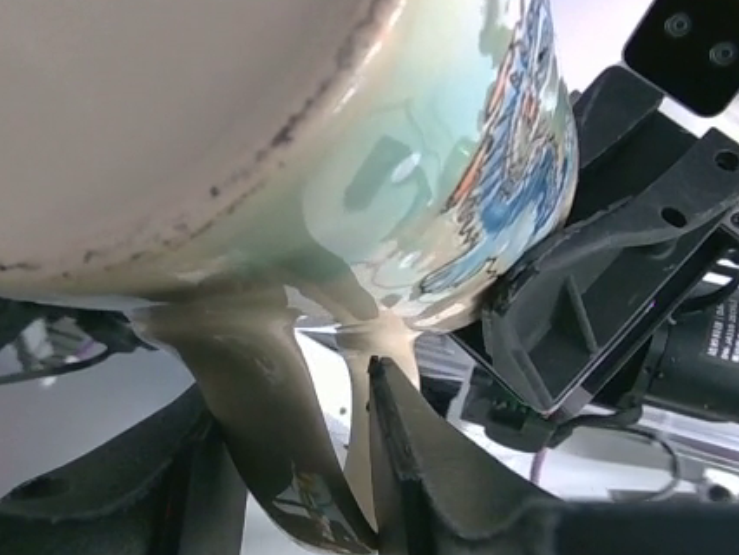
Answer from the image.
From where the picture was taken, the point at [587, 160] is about 21cm away.
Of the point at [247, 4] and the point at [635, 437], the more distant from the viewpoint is the point at [635, 437].
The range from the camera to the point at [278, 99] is 7cm.
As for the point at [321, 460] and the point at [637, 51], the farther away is the point at [637, 51].
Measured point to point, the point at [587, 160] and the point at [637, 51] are 7cm apart.
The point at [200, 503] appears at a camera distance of 9cm.
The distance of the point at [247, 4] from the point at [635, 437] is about 79cm.
